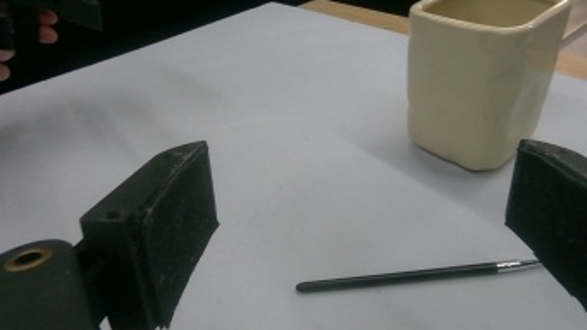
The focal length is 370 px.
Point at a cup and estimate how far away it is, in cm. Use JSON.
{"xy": [475, 103], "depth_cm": 23.5}
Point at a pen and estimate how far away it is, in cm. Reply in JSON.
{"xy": [491, 268], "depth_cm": 20.9}
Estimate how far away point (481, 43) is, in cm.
21.2
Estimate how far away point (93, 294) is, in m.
0.06
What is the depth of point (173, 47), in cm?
55.7
